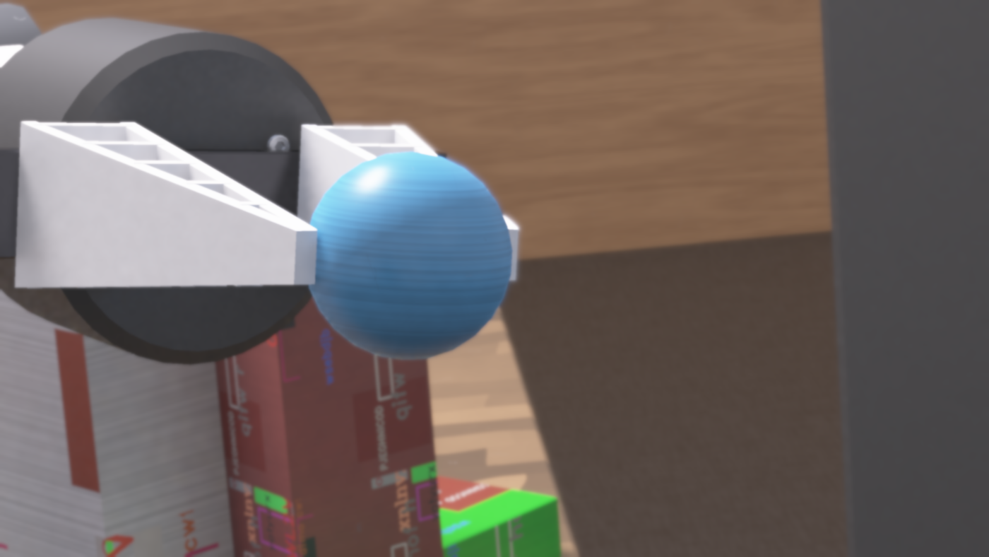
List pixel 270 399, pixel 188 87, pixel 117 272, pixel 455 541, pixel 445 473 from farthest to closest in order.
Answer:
pixel 445 473 > pixel 455 541 > pixel 270 399 > pixel 188 87 > pixel 117 272

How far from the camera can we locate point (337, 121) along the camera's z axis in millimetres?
4616

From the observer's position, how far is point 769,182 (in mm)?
4699

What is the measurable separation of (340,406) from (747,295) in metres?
3.295

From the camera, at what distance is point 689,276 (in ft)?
14.773

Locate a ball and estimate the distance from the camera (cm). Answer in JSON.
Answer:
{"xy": [410, 256], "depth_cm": 56.7}

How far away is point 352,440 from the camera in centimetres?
110.1

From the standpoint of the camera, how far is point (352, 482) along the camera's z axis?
43.46 inches

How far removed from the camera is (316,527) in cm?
109.7

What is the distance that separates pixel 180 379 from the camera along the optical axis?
1099 mm

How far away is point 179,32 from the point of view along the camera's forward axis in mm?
664

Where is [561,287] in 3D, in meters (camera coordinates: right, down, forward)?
(0.099, 0.013, 4.494)

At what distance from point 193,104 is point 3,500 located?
496 millimetres

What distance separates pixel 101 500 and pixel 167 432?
0.035 metres

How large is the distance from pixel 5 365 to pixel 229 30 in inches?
137.46

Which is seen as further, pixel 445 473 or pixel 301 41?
pixel 301 41

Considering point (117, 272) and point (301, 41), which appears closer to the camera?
point (117, 272)

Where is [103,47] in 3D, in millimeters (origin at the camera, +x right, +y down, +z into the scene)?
(-85, -50, 669)
